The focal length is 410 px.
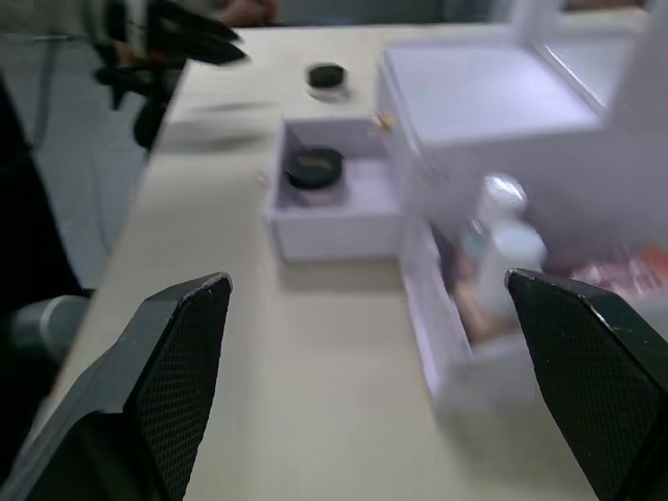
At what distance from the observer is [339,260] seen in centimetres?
32.9

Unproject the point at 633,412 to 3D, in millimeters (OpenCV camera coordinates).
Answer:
(46, 25, 62)

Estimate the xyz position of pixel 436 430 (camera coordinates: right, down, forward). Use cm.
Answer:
(5.9, 10.3, 23.3)

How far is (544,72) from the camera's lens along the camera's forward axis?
0.286 metres

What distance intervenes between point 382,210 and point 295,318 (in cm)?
10.0

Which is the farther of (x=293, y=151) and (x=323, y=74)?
(x=323, y=74)

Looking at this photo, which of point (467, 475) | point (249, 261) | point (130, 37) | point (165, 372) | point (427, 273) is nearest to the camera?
point (165, 372)

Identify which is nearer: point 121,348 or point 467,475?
point 121,348

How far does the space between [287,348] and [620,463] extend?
0.225m

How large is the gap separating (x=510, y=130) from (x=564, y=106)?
0.122ft

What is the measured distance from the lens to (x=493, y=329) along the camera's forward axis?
0.681ft

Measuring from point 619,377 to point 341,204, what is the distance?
32.2 cm

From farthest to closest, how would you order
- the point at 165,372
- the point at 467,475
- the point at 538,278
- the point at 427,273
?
the point at 427,273, the point at 467,475, the point at 538,278, the point at 165,372

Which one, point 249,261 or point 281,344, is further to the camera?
point 249,261

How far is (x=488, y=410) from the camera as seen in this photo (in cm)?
24.0

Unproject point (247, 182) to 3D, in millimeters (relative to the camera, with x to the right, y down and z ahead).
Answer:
(-85, -67, 408)

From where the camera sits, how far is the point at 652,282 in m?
0.233

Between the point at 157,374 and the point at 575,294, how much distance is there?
75 millimetres

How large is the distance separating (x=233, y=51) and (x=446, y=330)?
428 mm

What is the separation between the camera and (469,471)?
0.217 metres

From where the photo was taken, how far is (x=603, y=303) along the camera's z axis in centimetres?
7.4

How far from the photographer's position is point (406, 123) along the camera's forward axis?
0.905 feet

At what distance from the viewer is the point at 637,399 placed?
0.061 metres
